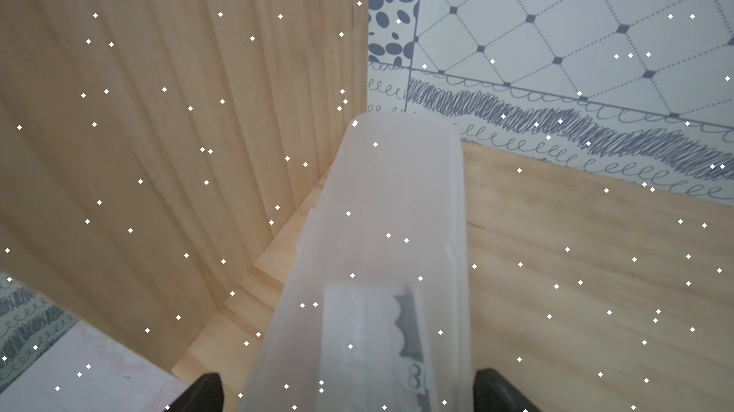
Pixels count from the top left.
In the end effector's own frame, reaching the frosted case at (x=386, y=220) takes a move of 20 millimetres right, 26 millimetres up and 63 millimetres forward.
